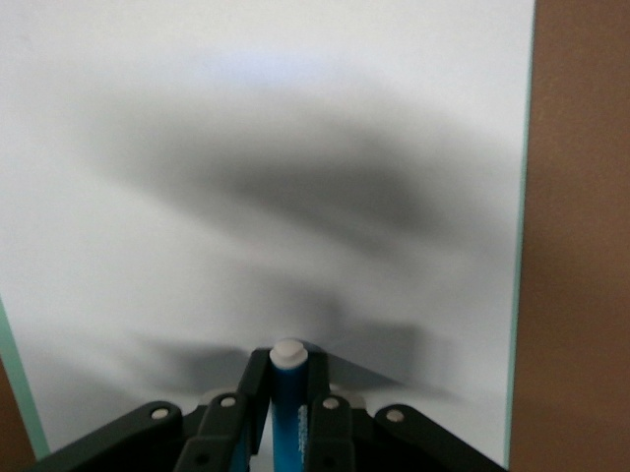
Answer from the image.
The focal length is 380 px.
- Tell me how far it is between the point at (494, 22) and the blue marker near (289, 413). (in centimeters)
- Around 15.7 centimeters.
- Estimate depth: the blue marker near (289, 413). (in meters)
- About 0.149 meters.
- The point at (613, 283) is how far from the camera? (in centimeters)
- 14.3 centimeters, roughly.
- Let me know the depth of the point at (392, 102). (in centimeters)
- It's about 13.0 centimeters away.
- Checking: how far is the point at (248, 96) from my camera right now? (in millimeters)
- It's roughly 132 millimeters from the lens.
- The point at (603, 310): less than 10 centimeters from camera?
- no
